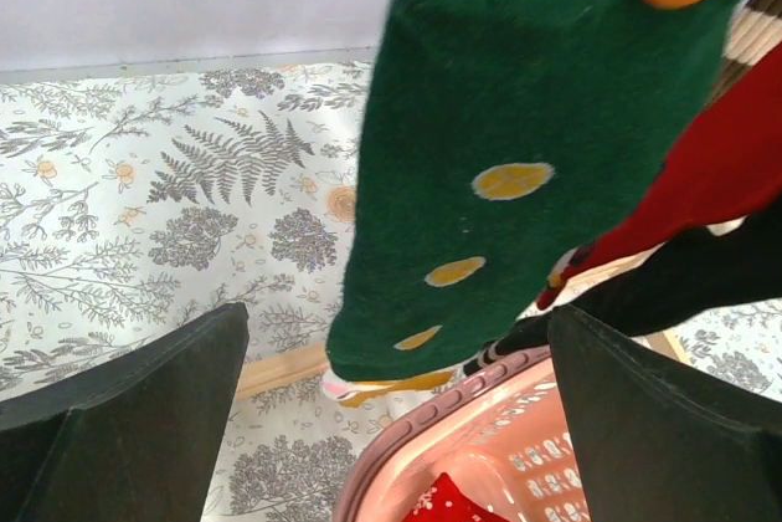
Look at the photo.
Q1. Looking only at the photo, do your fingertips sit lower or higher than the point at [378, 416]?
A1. higher

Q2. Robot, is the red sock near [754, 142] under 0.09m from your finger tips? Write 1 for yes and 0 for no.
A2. 0

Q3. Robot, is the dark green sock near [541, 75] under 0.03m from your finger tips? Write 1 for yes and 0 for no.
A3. 0

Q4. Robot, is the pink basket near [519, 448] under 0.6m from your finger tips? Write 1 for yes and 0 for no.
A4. 1

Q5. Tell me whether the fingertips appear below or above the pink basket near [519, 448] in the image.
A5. above

